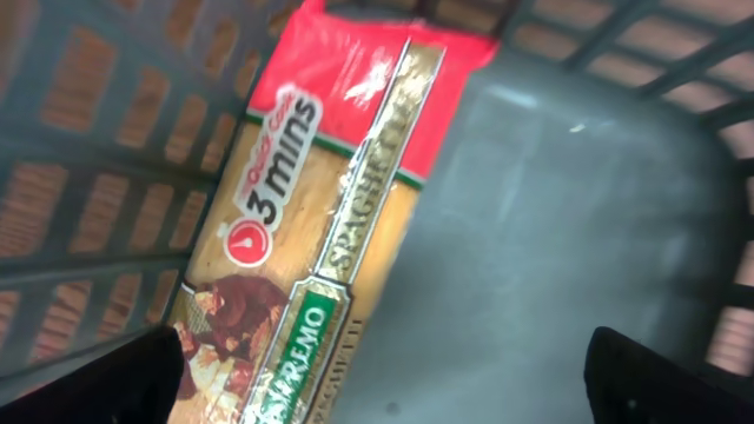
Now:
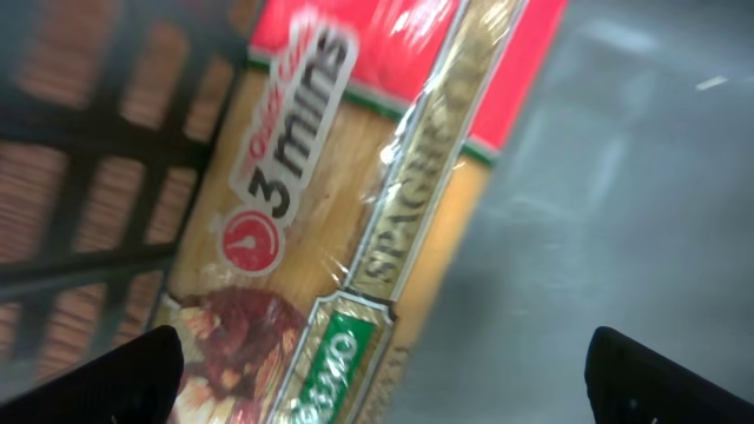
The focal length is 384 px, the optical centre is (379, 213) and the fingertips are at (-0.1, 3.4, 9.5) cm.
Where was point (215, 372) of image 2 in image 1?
[220, 339]
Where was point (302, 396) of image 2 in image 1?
[284, 355]
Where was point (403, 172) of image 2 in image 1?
[354, 192]
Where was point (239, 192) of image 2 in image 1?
[240, 207]
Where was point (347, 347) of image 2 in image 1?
[317, 317]
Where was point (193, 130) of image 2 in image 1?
[205, 164]
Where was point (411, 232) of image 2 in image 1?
[361, 234]
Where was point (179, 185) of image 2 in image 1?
[193, 206]
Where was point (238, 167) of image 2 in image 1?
[239, 190]
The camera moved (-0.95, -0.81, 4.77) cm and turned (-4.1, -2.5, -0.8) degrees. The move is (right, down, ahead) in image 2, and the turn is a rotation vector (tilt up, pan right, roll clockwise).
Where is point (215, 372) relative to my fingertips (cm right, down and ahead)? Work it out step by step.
Match in image 1: (220, 339)
Lens distortion: small
Corrected for the turn = (220, 339) rotated by (4.1, 2.5, 0.8) degrees = (241, 305)
Parallax in y = 305 - 372 = -67 px
Pixels from centre = 305 - 213 = 92 px
Depth = (focal length × move down - pixels from centre × move ahead) / parallax = (384 × (-0.81) - 92 × 4.77) / (-67) = (-311.04 - 438.84) / (-67) = -749.88 / (-67) = 11.2 cm
Right of the camera = (x - centre x) × depth / focal length = (215 - 379) × 11.2 / 384 = -4.8 cm
Down from the camera = (y - centre y) × depth / focal length = (372 - 213) × 11.2 / 384 = 4.6 cm
Offset = (right, down, depth) - fingertips = (-4.8, 4.6, 11.2) - (-0.1, 3.4, 9.5) = (-4.7, 1.2, 1.7) cm
Between the fingers? no
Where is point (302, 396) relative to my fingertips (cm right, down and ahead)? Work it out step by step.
Match in image 1: (284, 355)
Lens distortion: small
Corrected for the turn = (284, 355) rotated by (4.1, 2.5, 0.8) degrees = (302, 322)
Parallax in y = 322 - 396 = -74 px
Pixels from centre = 322 - 213 = 109 px
Depth = (focal length × move down - pixels from centre × move ahead) / parallax = (384 × (-0.81) - 109 × 4.77) / (-74) = (-311.04 - 519.93) / (-74) = -830.97 / (-74) = 11.2 cm
Right of the camera = (x - centre x) × depth / focal length = (302 - 379) × 11.2 / 384 = -2.2 cm
Down from the camera = (y - centre y) × depth / focal length = (396 - 213) × 11.2 / 384 = 5.3 cm
Offset = (right, down, depth) - fingertips = (-2.2, 5.3, 11.2) - (-0.1, 3.4, 9.5) = (-2.1, 1.9, 1.7) cm
Between the fingers? no
